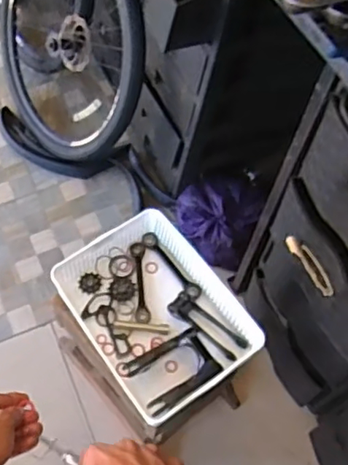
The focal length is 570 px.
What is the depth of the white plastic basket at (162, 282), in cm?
103.6
